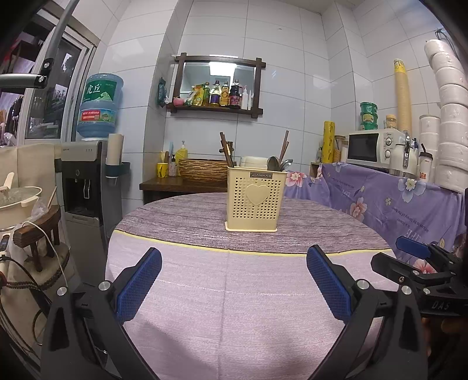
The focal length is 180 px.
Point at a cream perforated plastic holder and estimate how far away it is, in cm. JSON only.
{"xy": [256, 190], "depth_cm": 41.5}
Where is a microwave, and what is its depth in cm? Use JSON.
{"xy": [369, 148], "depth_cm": 87.6}
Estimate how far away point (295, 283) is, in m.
0.25
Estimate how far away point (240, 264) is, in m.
0.30
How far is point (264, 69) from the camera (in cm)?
128.1
